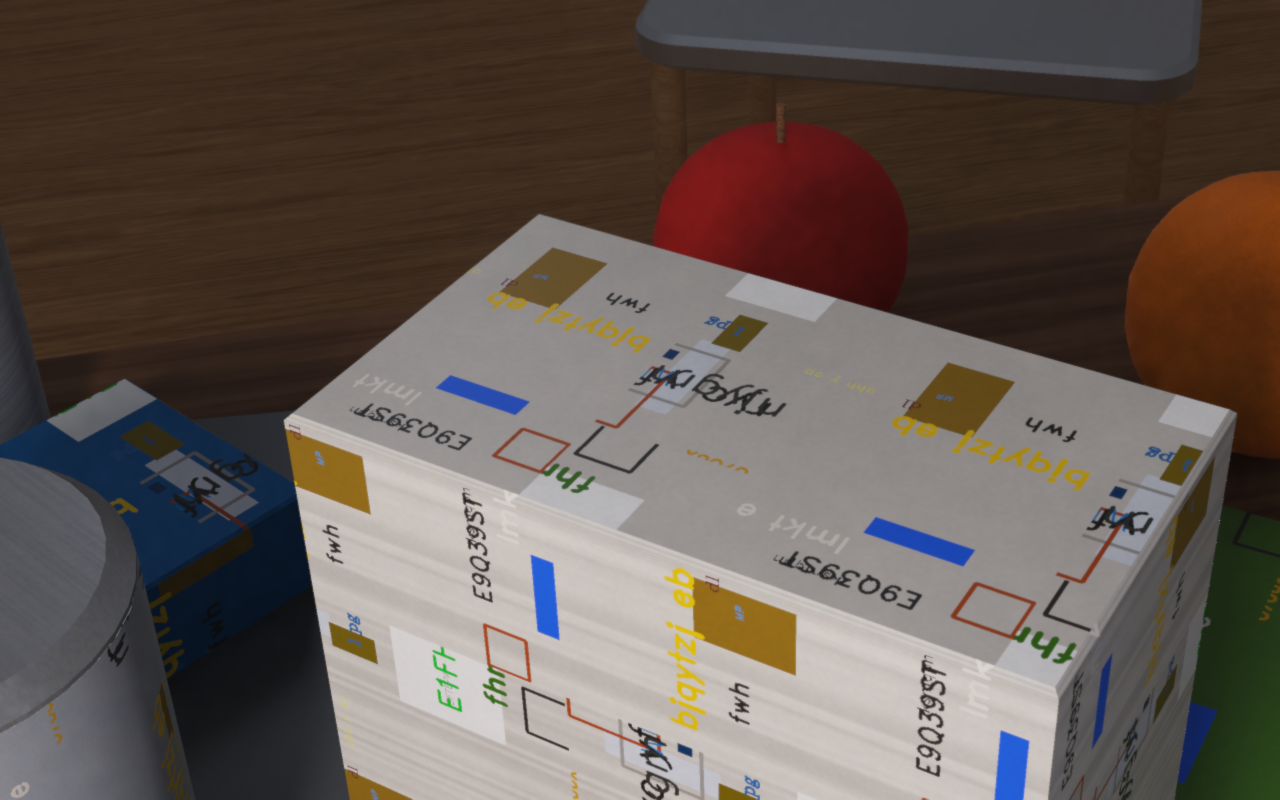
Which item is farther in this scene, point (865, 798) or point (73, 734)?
point (73, 734)

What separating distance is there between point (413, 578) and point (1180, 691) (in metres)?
0.10

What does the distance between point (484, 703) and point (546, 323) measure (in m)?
0.05

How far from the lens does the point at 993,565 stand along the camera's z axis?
8.78 inches

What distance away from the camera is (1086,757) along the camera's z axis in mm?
226

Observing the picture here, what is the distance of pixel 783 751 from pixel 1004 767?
0.094 ft

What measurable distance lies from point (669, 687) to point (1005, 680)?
46 millimetres

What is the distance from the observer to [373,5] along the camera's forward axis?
277.0 centimetres

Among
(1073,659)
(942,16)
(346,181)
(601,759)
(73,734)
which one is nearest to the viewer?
(1073,659)

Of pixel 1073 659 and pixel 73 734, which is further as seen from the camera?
pixel 73 734

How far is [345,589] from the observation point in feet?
0.87

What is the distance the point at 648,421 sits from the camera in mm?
248

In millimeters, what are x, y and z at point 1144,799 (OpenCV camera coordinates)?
(66, 52, 264)

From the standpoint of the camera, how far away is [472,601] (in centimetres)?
25.1

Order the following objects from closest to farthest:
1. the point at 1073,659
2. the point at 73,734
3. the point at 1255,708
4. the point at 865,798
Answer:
1. the point at 1073,659
2. the point at 865,798
3. the point at 73,734
4. the point at 1255,708

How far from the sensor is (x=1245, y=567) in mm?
454

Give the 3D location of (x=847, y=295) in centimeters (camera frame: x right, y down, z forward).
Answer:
(5.2, -2.6, 51.1)

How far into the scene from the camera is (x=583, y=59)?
102.73 inches

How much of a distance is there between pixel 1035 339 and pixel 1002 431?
31.8cm

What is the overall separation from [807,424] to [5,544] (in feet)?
0.47

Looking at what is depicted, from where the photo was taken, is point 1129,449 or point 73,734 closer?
point 1129,449

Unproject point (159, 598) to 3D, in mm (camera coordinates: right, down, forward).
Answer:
(-105, 43, 442)

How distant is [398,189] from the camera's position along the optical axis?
2351mm
